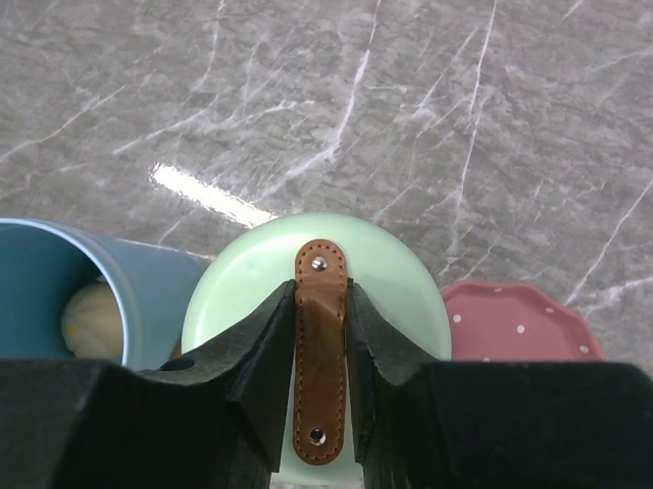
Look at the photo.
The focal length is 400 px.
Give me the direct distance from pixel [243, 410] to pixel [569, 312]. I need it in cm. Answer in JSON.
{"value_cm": 30.8}

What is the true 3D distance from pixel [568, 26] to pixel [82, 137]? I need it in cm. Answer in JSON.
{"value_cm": 42.7}

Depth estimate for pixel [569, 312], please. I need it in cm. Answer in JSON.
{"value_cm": 30.7}

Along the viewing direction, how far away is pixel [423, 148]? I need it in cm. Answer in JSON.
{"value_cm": 33.6}

